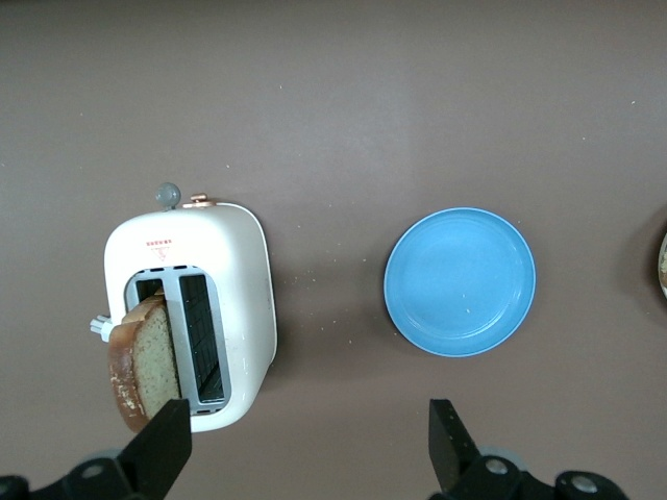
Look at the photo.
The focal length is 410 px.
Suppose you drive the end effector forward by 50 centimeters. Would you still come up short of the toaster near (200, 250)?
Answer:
no
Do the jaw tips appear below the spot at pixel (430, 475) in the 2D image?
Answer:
No.
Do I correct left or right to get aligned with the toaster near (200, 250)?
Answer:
Going by the photo, left.
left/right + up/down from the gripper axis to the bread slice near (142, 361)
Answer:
You'd move 15.2 centimeters to the left and 4.2 centimeters down.
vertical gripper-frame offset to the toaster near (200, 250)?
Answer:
A correction of 4.7 centimeters up.
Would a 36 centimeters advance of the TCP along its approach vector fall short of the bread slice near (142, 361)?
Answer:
no
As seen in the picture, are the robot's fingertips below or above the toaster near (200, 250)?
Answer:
The robot's fingertips appear below the toaster near (200, 250) in the picture.
